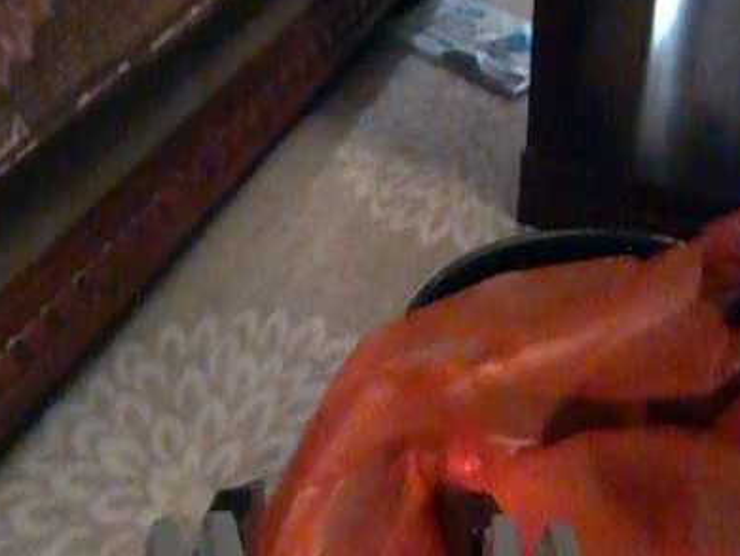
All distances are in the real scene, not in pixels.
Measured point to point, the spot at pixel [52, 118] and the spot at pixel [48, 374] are 8.2 in apart.
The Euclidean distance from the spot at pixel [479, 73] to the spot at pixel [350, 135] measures 10.3 in.
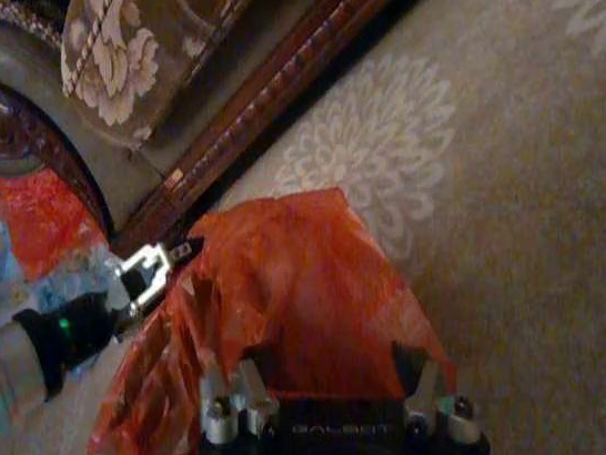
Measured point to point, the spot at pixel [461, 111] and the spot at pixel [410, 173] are 4.1 in apart.
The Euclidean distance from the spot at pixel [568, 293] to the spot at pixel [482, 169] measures 6.8 in.
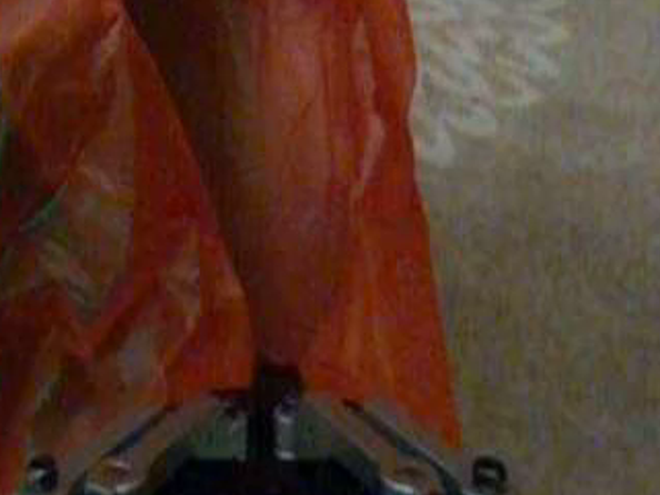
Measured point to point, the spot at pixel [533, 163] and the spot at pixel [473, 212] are 2.7 in apart.
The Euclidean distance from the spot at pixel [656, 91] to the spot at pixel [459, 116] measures 6.5 in.
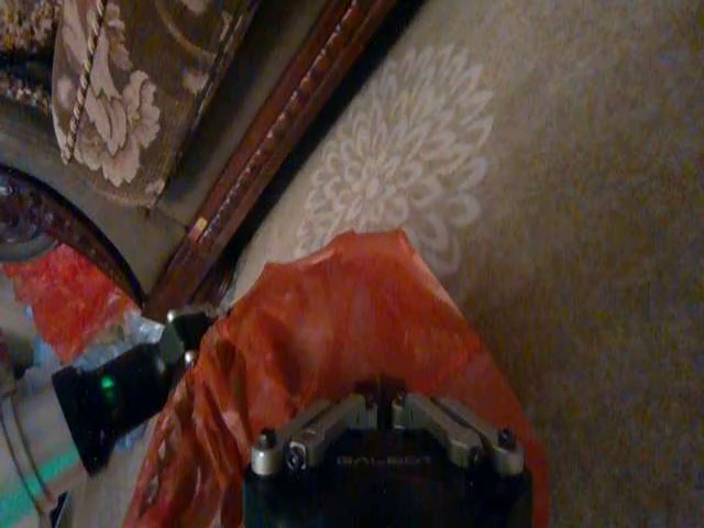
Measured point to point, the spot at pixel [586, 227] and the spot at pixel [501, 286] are 3.8 in apart.
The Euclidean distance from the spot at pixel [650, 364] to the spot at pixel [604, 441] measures 2.4 in.
